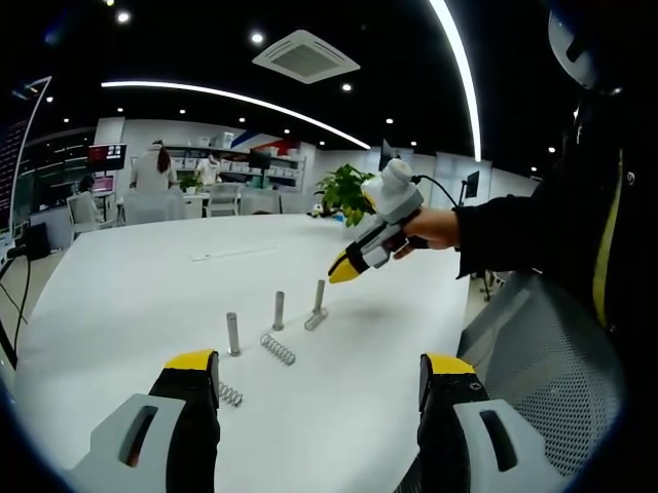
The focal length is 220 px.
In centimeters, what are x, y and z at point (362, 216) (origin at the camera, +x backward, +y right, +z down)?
(-93.2, 16.2, -16.9)

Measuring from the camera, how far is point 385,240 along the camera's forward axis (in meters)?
0.292

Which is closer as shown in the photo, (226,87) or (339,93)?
(226,87)

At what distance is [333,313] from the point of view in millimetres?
364

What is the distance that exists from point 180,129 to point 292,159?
11.112 ft

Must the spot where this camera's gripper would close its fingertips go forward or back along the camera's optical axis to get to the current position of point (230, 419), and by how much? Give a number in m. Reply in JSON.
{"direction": "forward", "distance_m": 0.029}

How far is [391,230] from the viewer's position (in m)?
0.289

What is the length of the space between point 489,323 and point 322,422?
11.81 inches

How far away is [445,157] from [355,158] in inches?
102.75

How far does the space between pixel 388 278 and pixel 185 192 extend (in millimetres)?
3481

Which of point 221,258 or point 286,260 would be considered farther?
point 286,260

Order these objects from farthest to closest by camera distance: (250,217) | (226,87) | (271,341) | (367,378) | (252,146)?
(252,146), (226,87), (250,217), (271,341), (367,378)

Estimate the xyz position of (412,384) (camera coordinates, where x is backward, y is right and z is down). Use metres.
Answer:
(-0.217, 0.107, 0.159)

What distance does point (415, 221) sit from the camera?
0.925ft

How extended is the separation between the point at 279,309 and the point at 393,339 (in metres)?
0.179

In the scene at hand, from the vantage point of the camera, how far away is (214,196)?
104.38 inches

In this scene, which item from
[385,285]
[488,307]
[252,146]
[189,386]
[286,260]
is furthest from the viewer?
[252,146]

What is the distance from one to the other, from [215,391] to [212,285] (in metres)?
0.355

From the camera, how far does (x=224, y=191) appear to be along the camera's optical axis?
2.765m

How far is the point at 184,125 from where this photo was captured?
387.1 centimetres

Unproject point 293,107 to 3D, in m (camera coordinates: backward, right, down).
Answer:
(-3.859, -0.677, -3.161)

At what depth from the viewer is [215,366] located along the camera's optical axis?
9.3cm

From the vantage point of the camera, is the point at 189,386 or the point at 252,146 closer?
the point at 189,386

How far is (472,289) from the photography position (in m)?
2.927

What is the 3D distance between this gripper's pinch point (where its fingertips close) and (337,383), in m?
0.133

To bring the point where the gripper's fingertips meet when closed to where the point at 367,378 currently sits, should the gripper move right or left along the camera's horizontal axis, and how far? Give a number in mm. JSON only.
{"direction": "right", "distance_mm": 47}

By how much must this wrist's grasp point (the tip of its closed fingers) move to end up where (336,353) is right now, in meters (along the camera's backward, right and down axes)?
(-0.151, 0.012, 0.072)
